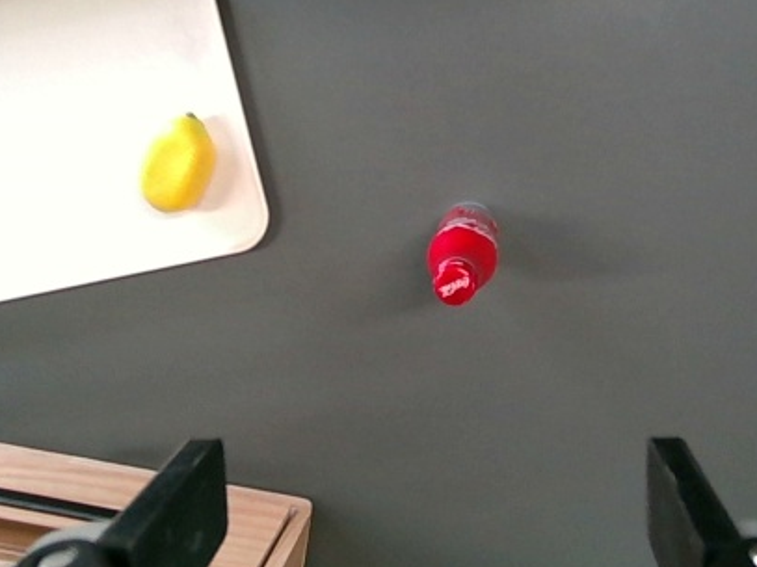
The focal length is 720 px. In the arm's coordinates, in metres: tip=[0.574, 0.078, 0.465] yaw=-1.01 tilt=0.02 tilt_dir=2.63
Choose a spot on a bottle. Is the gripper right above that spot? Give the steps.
Bottle: pixel (462, 251)
Where the gripper would land: (476, 191)
Error right in the image ≈ -0.007 m
Error up in the image ≈ -0.023 m
Image right, in the arm's axes = (cos(yaw), sin(yaw)) = (cos(-1.01), sin(-1.01)) = (0.532, -0.847)
Image up, in the arm's axes = (-sin(yaw), cos(yaw)) = (0.847, 0.532)
Move = error right × image right + error up × image up = -0.007 × (0.532, -0.847) + (-0.023) × (0.847, 0.532) = (-0.023, -0.006) m
Goal = tip + move = (0.574, 0.078) + (-0.023, -0.006) = (0.551, 0.072) m
Distance to move = √((-0.023)² + (-0.006)²) = 0.024 m
Lined up (within 0.02 m)? 0.024 ≥ 0.02, so no
